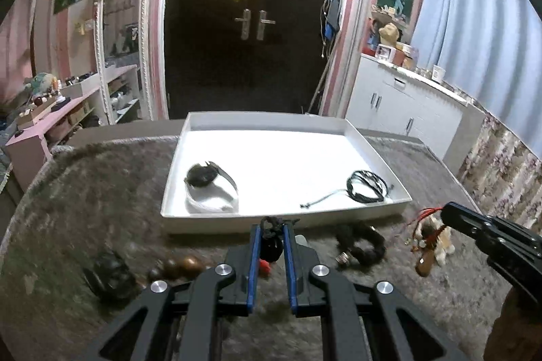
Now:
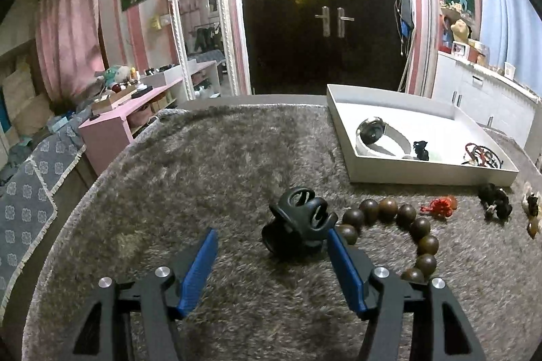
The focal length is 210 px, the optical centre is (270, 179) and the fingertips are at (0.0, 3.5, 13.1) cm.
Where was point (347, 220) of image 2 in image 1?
[150, 276]
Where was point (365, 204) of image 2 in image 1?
[166, 262]
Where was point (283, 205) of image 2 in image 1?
[95, 265]
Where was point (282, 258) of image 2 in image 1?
[107, 302]
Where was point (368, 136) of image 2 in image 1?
[200, 180]
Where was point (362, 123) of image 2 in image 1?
[190, 170]
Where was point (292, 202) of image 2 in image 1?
[100, 263]
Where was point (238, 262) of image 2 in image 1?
[83, 302]
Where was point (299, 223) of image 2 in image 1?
[102, 281]
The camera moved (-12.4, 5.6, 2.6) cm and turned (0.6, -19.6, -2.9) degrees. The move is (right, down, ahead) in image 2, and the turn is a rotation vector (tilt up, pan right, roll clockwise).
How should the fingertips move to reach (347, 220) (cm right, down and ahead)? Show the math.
Match in image 1: (150, 276)
Lens distortion: too large to triangulate
Estimated depth ≈ 16.2 cm
Right of the camera ≈ 6.3 cm
Down from the camera ≈ 3.3 cm
Offset = (right, down, depth) - fingertips = (6.3, 3.3, 16.2) - (0.0, 3.5, 13.1) = (6.3, -0.2, 3.1) cm
Is that point where the fingertips would close? no
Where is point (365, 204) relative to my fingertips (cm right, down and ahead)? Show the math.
Match in image 1: (166, 262)
Lens distortion: too large to triangulate
Estimated depth ≈ 16.9 cm
Right of the camera ≈ 8.3 cm
Down from the camera ≈ 2.2 cm
Offset = (right, down, depth) - fingertips = (8.3, 2.2, 16.9) - (0.0, 3.5, 13.1) = (8.3, -1.3, 3.8) cm
Is that point where the fingertips would close? no
